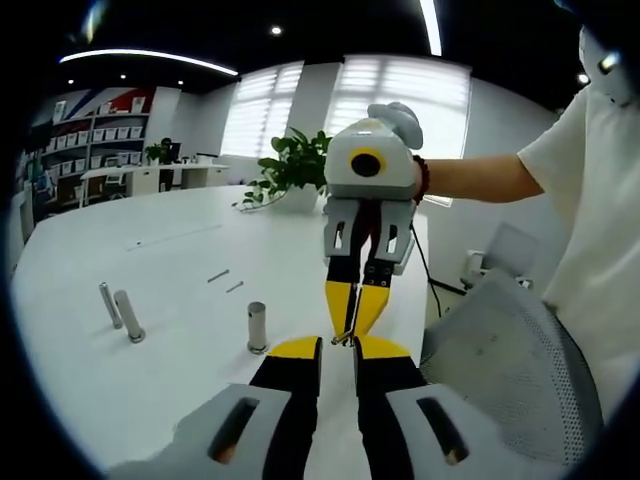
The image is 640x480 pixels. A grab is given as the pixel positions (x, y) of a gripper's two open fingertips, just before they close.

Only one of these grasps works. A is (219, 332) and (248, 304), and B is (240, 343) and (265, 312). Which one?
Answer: B

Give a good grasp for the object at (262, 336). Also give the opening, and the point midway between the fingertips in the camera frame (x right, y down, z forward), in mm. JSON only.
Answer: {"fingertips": [[238, 326], [275, 328]], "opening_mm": 41, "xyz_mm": [-85, 92, 206]}

